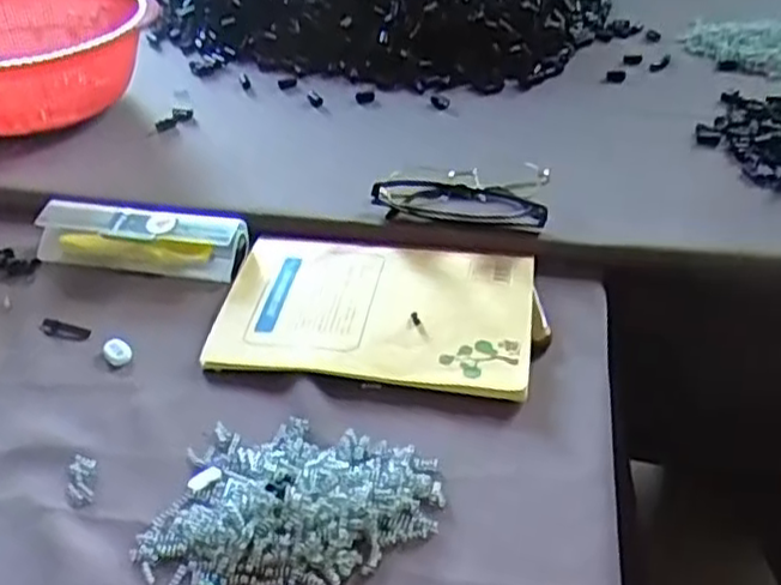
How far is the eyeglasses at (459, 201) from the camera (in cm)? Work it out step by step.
Opposite edges: (371, 198), (547, 207)
Real span: about 13.3 cm
Span in the image = sqrt((547 - 371)^2 + (207 - 198)^2) = 176 px
Focal length: about 810 px
Distance = focal length * real span / span in the image = 810 * 13.3 / 176 = 61.2 cm
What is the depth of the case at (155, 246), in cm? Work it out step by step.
Opposite edges: (34, 225), (248, 248)
Real span: about 16.0 cm
Span in the image = sqrt((248 - 34)^2 + (248 - 225)^2) = 215 px
Distance = focal length * real span / span in the image = 810 * 16.0 / 215 = 60.3 cm
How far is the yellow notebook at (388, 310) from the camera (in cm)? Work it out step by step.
Opposite edges: (226, 295), (533, 328)
Real span: about 20.8 cm
Span in the image = sqrt((533 - 226)^2 + (328 - 295)^2) = 309 px
Distance = focal length * real span / span in the image = 810 * 20.8 / 309 = 54.5 cm
